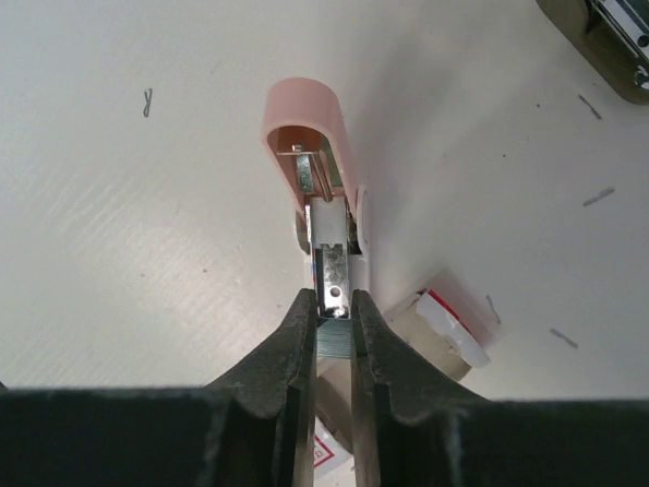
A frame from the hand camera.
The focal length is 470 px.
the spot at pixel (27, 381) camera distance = 23.8 centimeters
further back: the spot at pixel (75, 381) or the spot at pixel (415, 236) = the spot at pixel (75, 381)
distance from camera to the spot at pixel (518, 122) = 18.2 centimeters
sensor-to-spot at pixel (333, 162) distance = 15.2 centimeters
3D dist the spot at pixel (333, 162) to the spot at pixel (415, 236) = 5.9 centimeters
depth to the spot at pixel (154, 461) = 3.1 centimeters
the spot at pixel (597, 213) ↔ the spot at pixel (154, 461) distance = 19.1 centimeters
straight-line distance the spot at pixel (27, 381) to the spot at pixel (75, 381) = 2.7 centimeters
